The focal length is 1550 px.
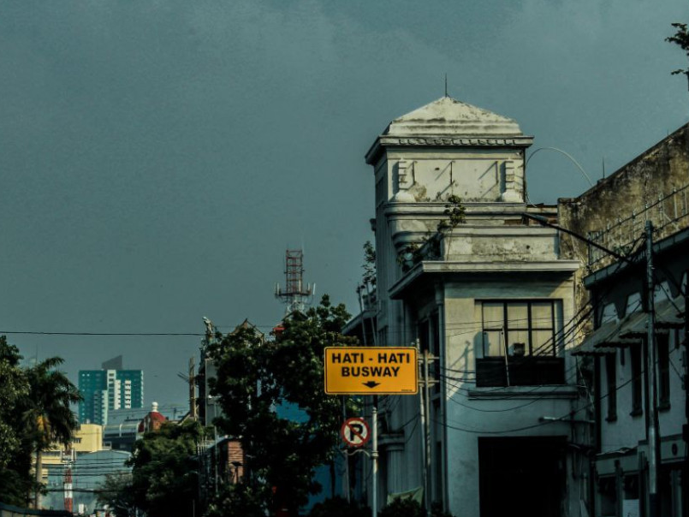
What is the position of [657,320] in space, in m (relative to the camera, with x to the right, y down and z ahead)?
(7.37, 1.46, 36.67)

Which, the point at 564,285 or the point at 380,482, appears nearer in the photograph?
the point at 564,285

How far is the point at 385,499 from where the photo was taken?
6020 centimetres

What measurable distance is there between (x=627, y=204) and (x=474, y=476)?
1022cm

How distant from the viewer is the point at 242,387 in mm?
58028

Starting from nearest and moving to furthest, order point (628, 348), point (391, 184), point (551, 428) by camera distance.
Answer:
point (628, 348) < point (551, 428) < point (391, 184)

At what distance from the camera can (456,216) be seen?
50.4 metres

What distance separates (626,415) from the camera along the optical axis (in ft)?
137

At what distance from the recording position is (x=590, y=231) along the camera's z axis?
50729 millimetres

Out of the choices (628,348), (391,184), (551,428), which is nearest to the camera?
(628,348)

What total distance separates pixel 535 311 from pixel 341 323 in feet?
33.7

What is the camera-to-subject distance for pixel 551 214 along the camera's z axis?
56739mm

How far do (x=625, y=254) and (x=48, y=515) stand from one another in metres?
22.9

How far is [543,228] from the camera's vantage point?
165 ft

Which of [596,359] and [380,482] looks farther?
[380,482]

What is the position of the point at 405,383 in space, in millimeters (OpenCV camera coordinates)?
(1608, 3317, 41092)

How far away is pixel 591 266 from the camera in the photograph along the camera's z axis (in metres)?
48.5

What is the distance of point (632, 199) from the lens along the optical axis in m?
50.6

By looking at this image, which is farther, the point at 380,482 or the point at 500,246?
the point at 380,482

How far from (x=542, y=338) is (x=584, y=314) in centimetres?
186

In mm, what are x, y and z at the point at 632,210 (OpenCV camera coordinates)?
(9301, -1562, 50447)

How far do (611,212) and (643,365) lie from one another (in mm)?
12015

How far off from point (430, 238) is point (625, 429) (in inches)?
496
